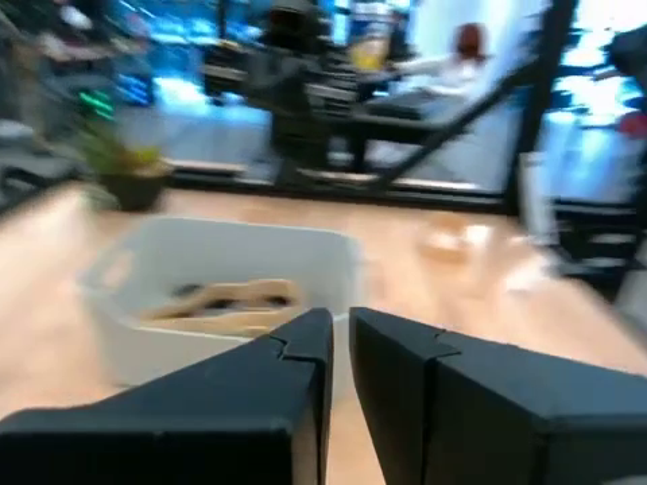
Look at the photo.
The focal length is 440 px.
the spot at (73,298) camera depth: 40.0 centimeters
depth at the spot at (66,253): 47.6 centimeters
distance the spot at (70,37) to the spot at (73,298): 447.4 centimeters
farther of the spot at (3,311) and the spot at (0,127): The spot at (0,127)
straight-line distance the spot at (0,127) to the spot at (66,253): 442.4 centimeters
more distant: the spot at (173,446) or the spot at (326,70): The spot at (326,70)
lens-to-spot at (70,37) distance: 384.7 centimeters
